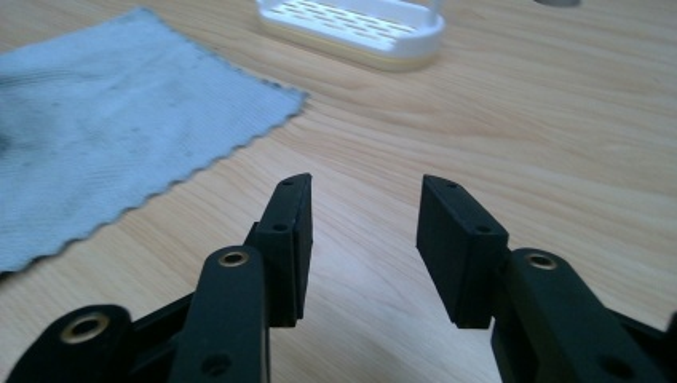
### Would you say the surface at (588, 350) or the surface at (149, 225) is farther from the camera?
surface at (149, 225)

### Can you tell how much farther the camera is from the surface at (168, 236) than from the surface at (419, 329), in m? Digits only.
0.030

### Which is nearer to us in this shot, the surface at (321, 67) or the surface at (186, 201)?
surface at (186, 201)

### Quick one: depth of the surface at (300, 187), in m? Digits only.
0.095

